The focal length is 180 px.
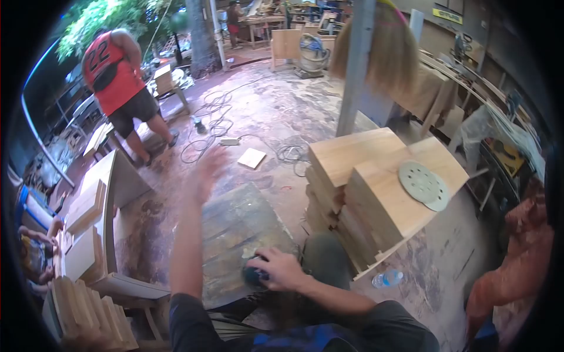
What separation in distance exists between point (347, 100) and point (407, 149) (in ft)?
0.967

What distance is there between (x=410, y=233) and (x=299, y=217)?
852 mm

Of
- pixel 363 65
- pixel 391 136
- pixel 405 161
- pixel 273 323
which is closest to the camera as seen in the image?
pixel 405 161

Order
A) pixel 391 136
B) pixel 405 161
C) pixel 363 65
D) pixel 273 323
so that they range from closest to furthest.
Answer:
1. pixel 405 161
2. pixel 363 65
3. pixel 391 136
4. pixel 273 323

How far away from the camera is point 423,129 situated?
145.0 centimetres

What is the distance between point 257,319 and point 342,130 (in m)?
1.042

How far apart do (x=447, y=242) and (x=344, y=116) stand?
4.487 ft

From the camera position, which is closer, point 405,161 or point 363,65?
point 405,161

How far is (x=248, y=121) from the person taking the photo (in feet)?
5.959

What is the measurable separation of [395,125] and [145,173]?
2.804 m

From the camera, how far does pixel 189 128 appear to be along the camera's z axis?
1.862 m

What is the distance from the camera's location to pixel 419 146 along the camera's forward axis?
421 mm

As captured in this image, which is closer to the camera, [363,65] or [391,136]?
[363,65]

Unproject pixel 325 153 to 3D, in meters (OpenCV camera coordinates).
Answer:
(0.138, -0.104, 0.581)

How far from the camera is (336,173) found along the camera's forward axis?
52.6 centimetres

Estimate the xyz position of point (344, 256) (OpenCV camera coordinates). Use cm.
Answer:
(20.6, 24.4, 55.6)

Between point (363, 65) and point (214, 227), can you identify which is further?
point (214, 227)

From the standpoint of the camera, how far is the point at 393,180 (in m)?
0.352

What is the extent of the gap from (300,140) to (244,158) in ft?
1.698

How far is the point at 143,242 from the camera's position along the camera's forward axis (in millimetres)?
1049

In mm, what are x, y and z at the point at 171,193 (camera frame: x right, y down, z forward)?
(-918, 71, 1261)

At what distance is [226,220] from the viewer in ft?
2.365

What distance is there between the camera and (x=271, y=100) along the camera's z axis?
6.840 ft
